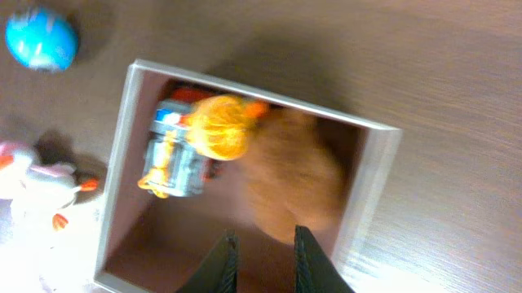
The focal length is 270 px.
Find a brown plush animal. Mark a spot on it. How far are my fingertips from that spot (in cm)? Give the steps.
Where the fingertips would meet: at (258, 242), depth ≈ 9.5 cm
Brown plush animal: at (294, 174), depth ≈ 19.5 cm
Forward = object depth - fingertip depth = 19.5 - 9.5 = 10.0 cm
Right of the fingertips ≈ 2.7 cm
Down from the fingertips ≈ -1.3 cm
Straight-line distance = √(forward² + right² + down²) = √(10.0² + 2.7² + (-1.3)²) = 10.4 cm
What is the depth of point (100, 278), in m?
0.231
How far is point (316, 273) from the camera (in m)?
0.063
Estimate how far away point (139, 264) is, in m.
0.263
